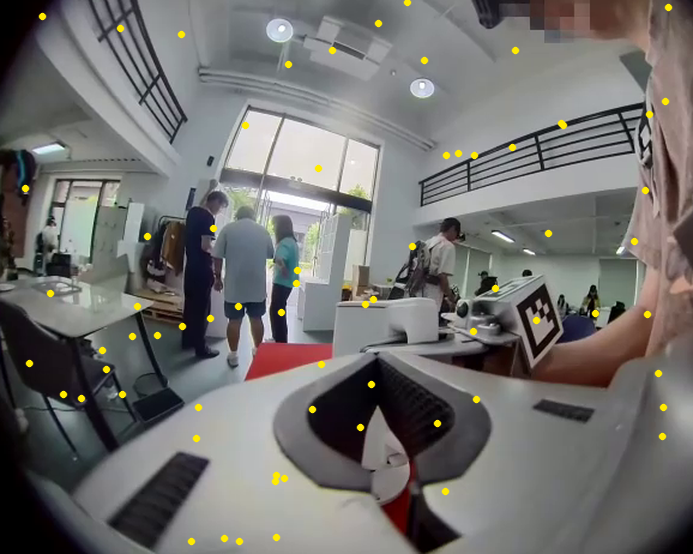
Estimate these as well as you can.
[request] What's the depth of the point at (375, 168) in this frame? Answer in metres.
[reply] about 3.70 m
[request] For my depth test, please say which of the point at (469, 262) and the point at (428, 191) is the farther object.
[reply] the point at (469, 262)
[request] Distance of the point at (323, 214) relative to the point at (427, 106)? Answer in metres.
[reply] about 3.66 m
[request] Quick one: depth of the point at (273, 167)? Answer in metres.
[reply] about 3.14 m
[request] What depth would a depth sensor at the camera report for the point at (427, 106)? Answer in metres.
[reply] about 2.96 m
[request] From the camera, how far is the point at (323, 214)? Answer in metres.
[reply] about 3.71 m
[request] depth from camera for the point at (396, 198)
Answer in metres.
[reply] about 3.74 m
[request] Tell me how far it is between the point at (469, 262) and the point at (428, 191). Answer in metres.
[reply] about 2.73 m
